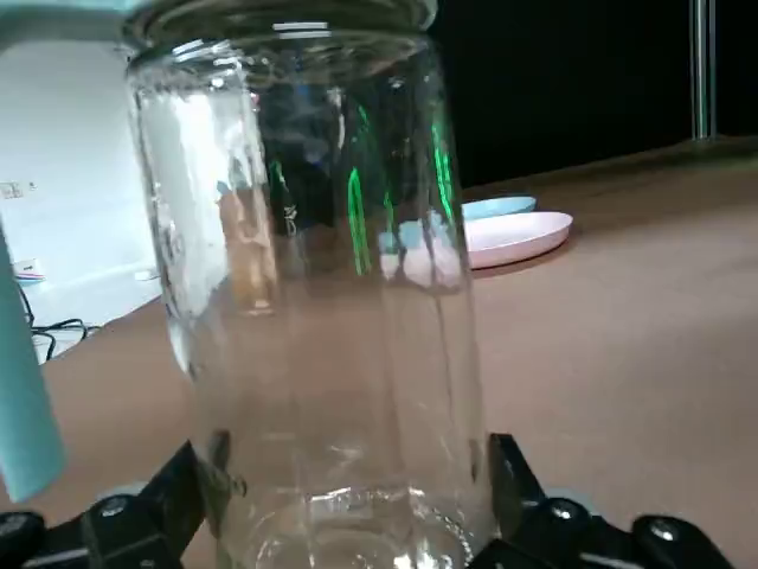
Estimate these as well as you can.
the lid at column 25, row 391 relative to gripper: 8.3 centimetres to the left, 3.0 centimetres up and 3.7 centimetres back
